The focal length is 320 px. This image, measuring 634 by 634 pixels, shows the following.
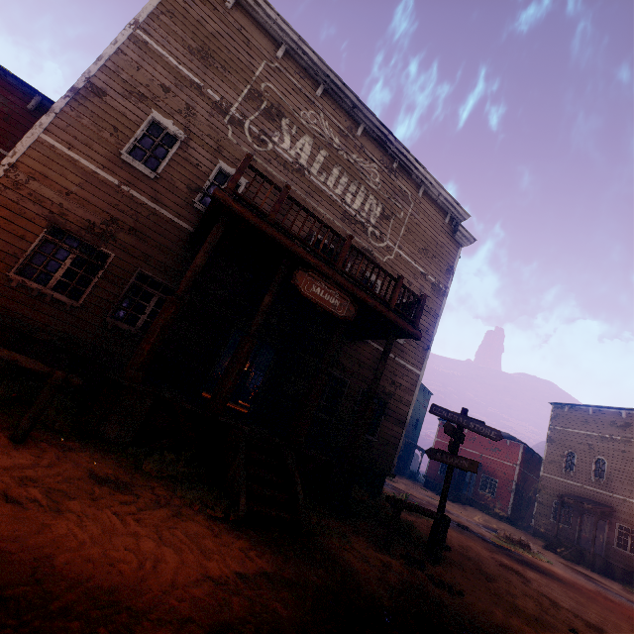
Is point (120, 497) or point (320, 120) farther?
point (320, 120)

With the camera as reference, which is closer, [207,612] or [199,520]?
[207,612]

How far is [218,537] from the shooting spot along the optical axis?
147 inches

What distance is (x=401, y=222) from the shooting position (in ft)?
43.1

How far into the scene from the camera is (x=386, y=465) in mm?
11836

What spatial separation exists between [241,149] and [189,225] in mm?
3049

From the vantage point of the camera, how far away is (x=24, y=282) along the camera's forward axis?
7004 millimetres

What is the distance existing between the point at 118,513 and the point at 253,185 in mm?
9048

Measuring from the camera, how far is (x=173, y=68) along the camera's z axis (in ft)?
29.5

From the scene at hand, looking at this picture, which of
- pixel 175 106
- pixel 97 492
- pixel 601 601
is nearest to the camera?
pixel 97 492

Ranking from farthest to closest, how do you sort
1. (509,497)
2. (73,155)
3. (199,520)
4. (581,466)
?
(509,497) → (581,466) → (73,155) → (199,520)

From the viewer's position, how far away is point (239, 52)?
10023mm

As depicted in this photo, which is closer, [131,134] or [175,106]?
[131,134]

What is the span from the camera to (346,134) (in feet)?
39.2

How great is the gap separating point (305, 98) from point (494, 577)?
1517 centimetres

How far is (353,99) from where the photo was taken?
38.8 feet

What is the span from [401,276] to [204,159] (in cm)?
660

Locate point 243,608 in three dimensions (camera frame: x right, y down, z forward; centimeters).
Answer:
(-62, 246, 267)

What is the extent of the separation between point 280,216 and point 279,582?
9319mm

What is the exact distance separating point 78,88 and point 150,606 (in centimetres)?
1053

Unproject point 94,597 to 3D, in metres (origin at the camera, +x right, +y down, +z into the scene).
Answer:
(-1.51, 1.90, 2.15)

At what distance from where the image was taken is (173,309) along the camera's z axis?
5.98 meters

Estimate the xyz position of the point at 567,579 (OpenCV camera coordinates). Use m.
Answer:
(9.84, 10.31, 12.48)
